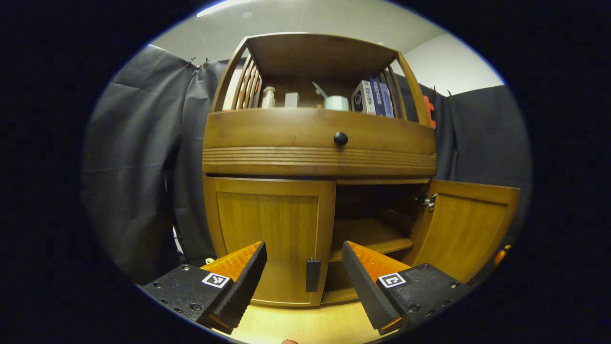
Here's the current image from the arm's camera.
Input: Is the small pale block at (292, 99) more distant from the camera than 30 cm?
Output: Yes.
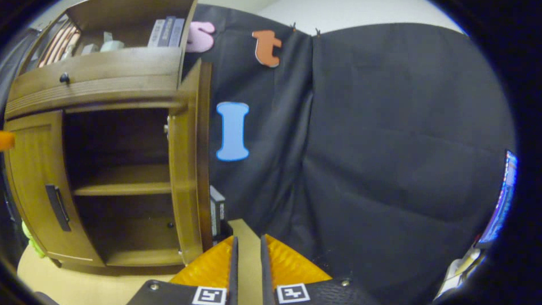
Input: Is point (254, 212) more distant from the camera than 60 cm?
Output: Yes.
